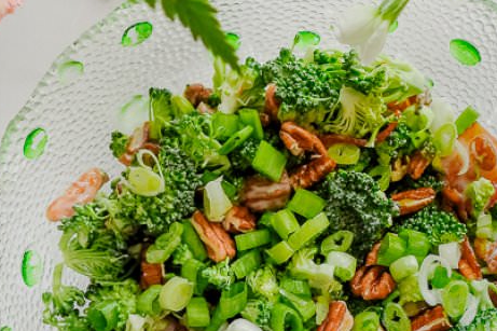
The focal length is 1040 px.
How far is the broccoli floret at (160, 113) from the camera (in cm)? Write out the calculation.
Opposite edges: (157, 87), (157, 139)
True size ≈ 2.7 cm
Size in pixels = 139 - 87 = 52 px
Distance from the camera = focal length · true size / size in pixels = 1040 · 2.7 / 52 = 54.0 cm
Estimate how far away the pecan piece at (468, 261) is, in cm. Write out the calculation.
Opposite edges: (464, 238), (480, 278)
True size ≈ 2.3 cm
Size in pixels = √((480 - 464)² + (278 - 238)²) = 43 px
Distance from the camera = focal length · true size / size in pixels = 1040 · 2.3 / 43 = 55.6 cm
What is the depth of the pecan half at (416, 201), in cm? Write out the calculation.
Opposite edges: (394, 204), (435, 192)
True size ≈ 2.2 cm
Size in pixels = √((435 - 394)² + (204 - 192)²) = 43 px
Distance from the camera = focal length · true size / size in pixels = 1040 · 2.2 / 43 = 53.2 cm
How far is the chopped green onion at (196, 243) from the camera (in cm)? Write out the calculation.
Opposite edges: (182, 223), (204, 261)
True size ≈ 2.3 cm
Size in pixels = √((204 - 182)² + (261 - 223)²) = 44 px
Distance from the camera = focal length · true size / size in pixels = 1040 · 2.3 / 44 = 54.4 cm
